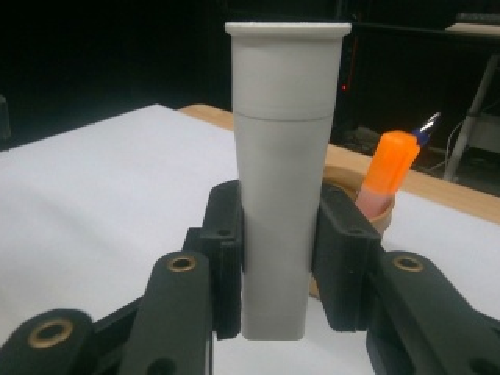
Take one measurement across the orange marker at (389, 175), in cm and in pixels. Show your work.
Real span ≈ 2.0 cm
Opposite edges: (370, 166), (401, 181)
Span in the image = √((401 - 370)² + (181 - 166)²) = 34 px
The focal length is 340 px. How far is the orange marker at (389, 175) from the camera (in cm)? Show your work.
Distance from the camera = focal length × real span / span in the image = 340 × 2.0 / 34 = 20.0 cm
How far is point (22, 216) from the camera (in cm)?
32.6
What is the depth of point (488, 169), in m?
1.76
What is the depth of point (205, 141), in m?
0.48
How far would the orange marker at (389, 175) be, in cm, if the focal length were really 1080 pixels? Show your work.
Distance from the camera = focal length × real span / span in the image = 1080 × 2.0 / 34 = 63.5 cm
